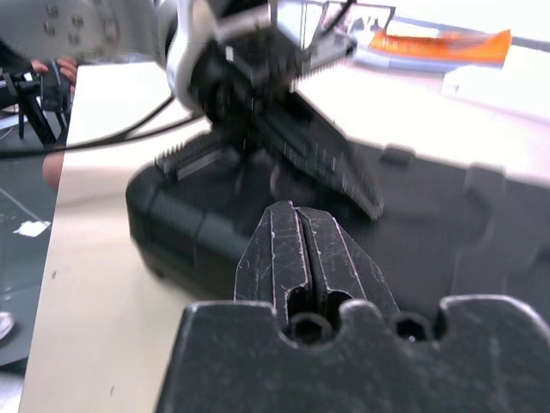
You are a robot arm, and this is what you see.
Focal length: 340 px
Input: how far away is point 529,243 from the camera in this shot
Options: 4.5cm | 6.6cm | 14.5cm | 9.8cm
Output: 14.5cm
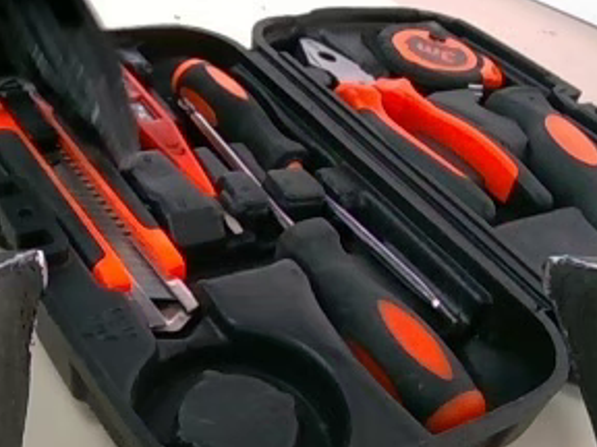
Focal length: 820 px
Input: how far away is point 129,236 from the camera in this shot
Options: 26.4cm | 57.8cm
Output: 26.4cm
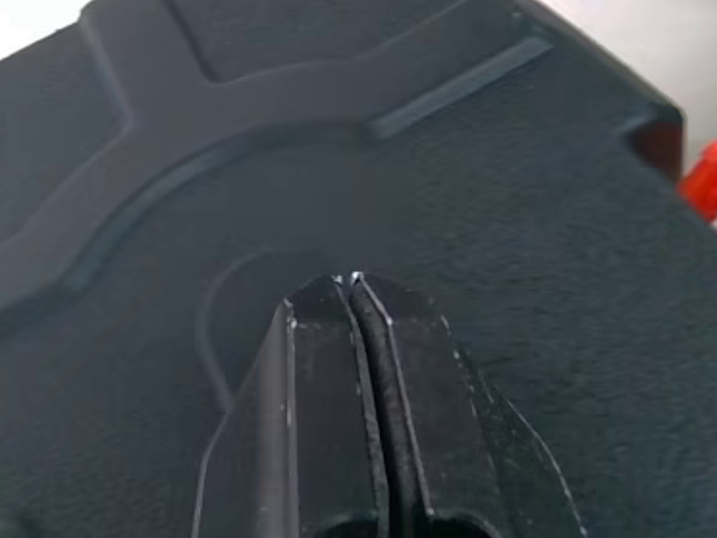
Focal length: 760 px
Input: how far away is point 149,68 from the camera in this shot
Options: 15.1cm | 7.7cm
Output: 15.1cm
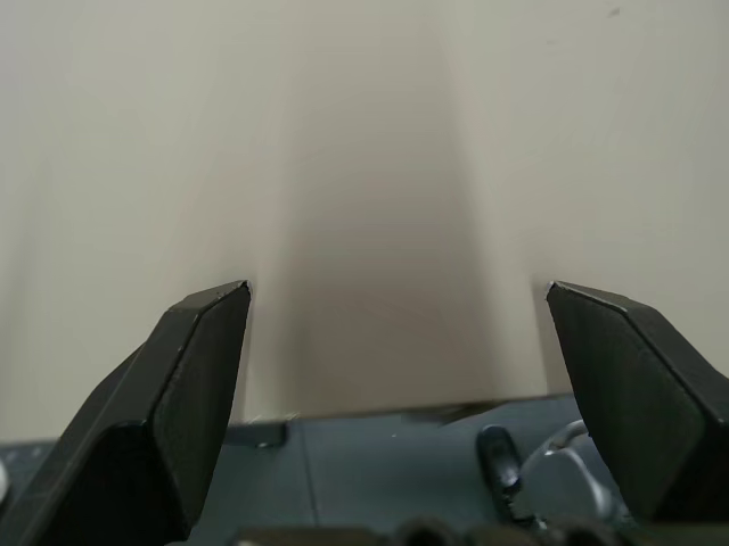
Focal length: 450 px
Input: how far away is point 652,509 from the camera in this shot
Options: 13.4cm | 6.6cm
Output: 6.6cm
